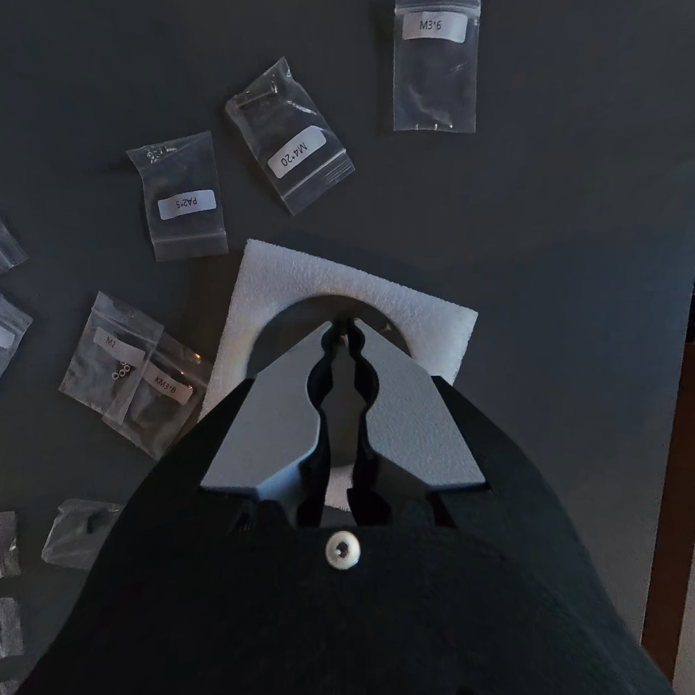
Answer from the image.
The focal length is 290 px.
Input: Work out how far the spot at (38,216) is from the camera's viewpoint. Give it in mm. Just the number.
Output: 154
Input: closer one? the spot at (383,299) / the spot at (641,659)
Output: spot at (641,659)
Input: Distance of the spot at (264,358) from the lens? Give it in mm. Just the number.
Output: 158
Input: Depth to the spot at (279,80), please. Give it in mm. Just the number.
Output: 144
